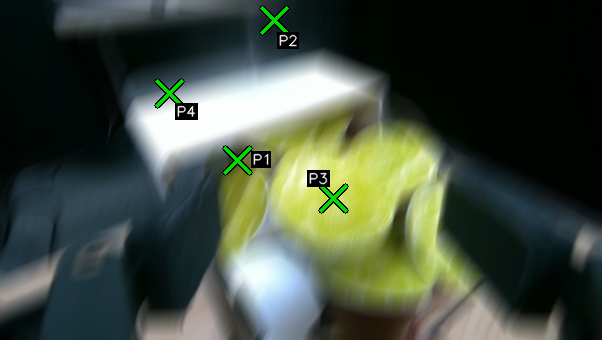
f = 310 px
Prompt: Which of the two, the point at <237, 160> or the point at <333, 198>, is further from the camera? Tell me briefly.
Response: That would be the point at <237, 160>.

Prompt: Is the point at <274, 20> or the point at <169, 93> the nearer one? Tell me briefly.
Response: The point at <169, 93> is closest.

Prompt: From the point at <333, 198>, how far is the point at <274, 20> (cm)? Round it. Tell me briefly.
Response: 214cm or so.

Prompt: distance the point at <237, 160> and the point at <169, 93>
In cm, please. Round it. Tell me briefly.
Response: Approximately 172cm.

